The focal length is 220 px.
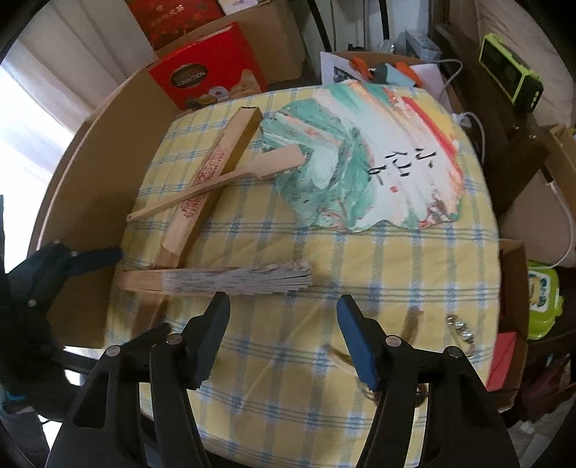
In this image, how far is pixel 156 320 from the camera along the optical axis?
16.7 centimetres

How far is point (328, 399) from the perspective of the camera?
11.6cm

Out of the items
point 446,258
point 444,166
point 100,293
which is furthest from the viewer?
point 100,293

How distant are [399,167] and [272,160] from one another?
0.353ft

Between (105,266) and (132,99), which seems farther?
(132,99)

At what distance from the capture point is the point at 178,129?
0.873 ft

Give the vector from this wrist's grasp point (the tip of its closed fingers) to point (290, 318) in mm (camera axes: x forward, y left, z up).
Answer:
(15, -4, -18)

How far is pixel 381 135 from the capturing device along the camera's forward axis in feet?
0.560

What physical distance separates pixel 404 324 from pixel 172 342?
13.2cm

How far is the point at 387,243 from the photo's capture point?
14.2 centimetres

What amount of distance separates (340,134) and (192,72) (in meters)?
0.482

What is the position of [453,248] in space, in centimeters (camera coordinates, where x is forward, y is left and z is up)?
(12.6, -12.4, -0.7)

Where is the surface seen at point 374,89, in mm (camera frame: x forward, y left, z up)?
(194, -105, 170)

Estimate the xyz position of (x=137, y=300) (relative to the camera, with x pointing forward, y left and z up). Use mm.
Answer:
(186, 150, -64)

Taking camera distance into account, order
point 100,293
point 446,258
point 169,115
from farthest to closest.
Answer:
point 169,115
point 100,293
point 446,258

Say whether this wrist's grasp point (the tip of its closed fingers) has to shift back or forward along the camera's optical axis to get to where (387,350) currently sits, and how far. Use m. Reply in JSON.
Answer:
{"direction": "back", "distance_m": 0.063}

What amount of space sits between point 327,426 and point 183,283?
155 mm

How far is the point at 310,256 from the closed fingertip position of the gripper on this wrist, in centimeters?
4.0

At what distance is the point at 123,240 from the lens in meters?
0.225

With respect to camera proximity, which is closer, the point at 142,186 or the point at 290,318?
the point at 290,318

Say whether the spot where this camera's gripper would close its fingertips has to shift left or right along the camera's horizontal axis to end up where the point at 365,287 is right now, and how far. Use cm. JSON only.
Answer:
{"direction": "right", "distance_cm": 5.4}

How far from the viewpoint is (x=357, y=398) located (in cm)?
11.1

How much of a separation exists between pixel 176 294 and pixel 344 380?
0.470ft

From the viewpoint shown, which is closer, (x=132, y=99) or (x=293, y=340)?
(x=293, y=340)

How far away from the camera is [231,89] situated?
475 millimetres

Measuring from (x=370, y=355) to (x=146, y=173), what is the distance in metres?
0.320

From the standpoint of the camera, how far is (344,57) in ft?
1.414
